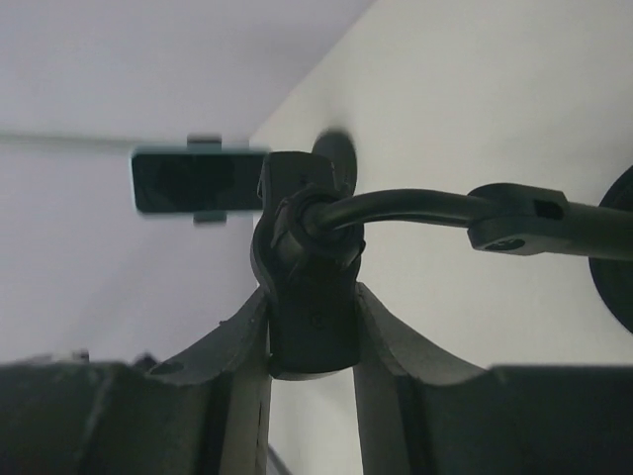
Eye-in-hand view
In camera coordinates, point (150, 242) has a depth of 0.873 metres.
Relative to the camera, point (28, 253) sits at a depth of 0.775 metres.
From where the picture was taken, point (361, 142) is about 0.469 metres away.
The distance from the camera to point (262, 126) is 0.755 metres.
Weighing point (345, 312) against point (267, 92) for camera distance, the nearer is point (345, 312).
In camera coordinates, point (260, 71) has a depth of 0.544 metres.
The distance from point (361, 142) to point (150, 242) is 0.604 metres.
